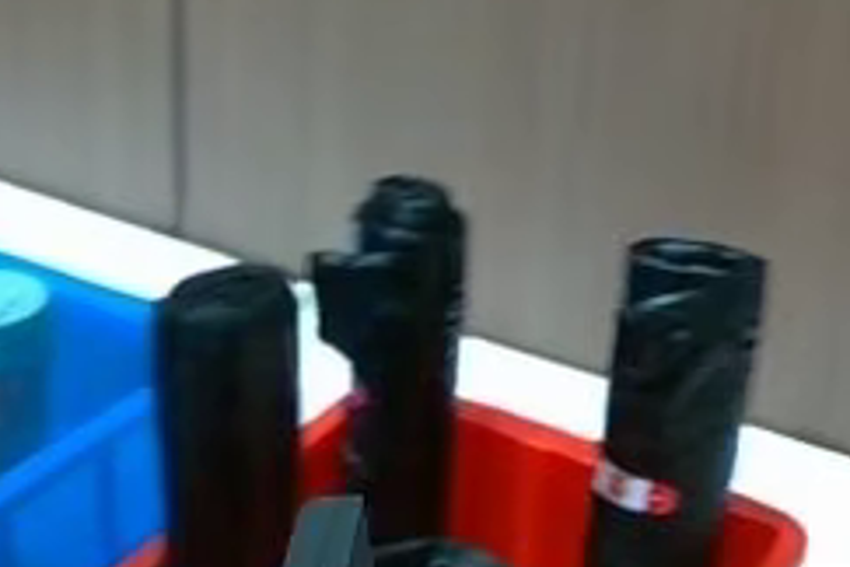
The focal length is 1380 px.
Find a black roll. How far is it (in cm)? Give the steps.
Pixel: (690, 313)
Opposite edges: (597, 482), (721, 503)
Apparent span = √((721 - 597)² + (503 - 482)²) = 126 px
Physical span ≈ 4.0 cm
Distance from the camera = focal length × physical span / apparent span = 1380 × 4.0 / 126 = 43.8 cm
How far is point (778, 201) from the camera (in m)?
0.62
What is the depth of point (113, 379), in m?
0.56
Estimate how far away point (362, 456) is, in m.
0.47
